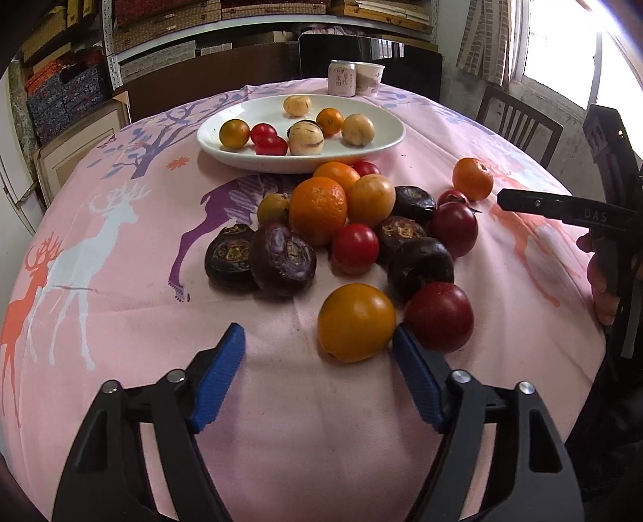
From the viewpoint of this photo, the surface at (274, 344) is 12.7 cm away.
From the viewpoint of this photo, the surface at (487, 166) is 27.6 cm away.
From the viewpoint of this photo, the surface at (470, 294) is 14.3 cm away.
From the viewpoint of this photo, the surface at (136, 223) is 19.1 cm away.
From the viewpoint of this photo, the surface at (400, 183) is 22.8 cm away.
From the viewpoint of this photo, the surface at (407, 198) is 17.7 cm away.
